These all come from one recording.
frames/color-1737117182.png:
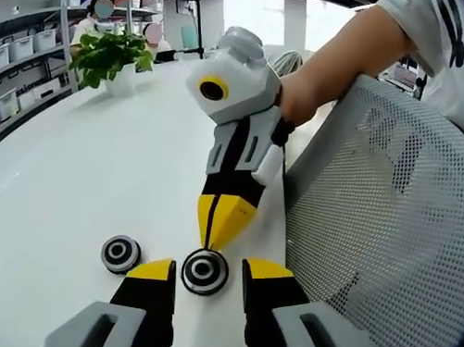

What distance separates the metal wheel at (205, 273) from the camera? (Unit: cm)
15.4 cm
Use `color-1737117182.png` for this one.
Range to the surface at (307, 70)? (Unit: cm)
20.9 cm
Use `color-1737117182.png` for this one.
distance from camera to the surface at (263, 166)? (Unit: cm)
14.9 cm
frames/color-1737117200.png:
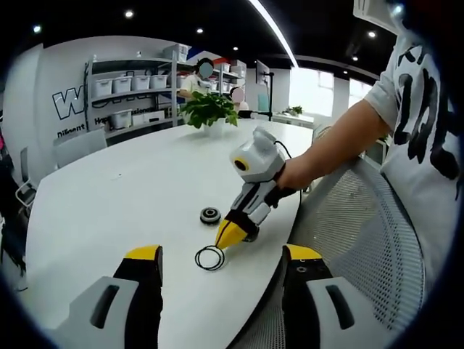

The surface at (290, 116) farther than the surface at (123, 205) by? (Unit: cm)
291.4 cm
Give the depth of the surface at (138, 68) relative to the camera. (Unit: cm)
184.0 cm
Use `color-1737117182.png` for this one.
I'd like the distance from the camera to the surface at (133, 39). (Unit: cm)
56.6 cm
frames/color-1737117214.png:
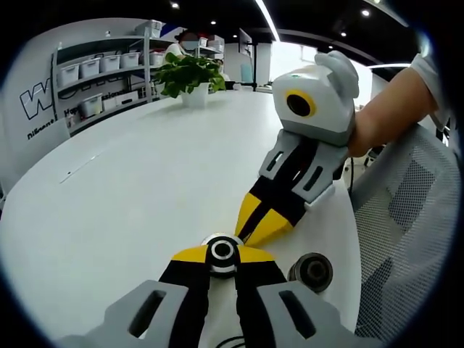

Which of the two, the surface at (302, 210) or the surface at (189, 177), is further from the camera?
the surface at (189, 177)
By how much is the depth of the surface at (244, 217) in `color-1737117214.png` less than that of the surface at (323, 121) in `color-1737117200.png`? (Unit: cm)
398.8 cm
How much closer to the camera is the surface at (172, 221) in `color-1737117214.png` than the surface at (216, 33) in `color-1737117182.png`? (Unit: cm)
394.3 cm
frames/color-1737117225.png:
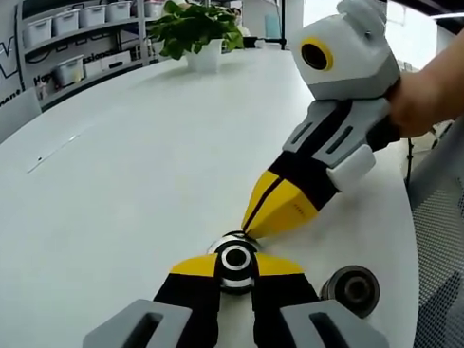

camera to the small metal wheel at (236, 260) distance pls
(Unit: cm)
12.8 cm
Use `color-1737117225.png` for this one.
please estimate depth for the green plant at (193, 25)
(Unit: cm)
55.0 cm
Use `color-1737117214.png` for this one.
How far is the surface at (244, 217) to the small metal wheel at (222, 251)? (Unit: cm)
3.8 cm
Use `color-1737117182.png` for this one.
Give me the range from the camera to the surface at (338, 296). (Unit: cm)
14.1 cm
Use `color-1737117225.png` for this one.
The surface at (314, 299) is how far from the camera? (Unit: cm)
6.2 cm
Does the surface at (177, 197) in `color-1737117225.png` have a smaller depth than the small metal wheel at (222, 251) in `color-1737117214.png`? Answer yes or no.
no
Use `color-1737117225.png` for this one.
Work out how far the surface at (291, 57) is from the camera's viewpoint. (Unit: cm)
103.4 cm
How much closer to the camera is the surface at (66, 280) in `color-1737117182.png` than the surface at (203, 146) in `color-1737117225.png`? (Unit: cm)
13.6 cm
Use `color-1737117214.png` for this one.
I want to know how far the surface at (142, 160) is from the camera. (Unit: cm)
27.6 cm
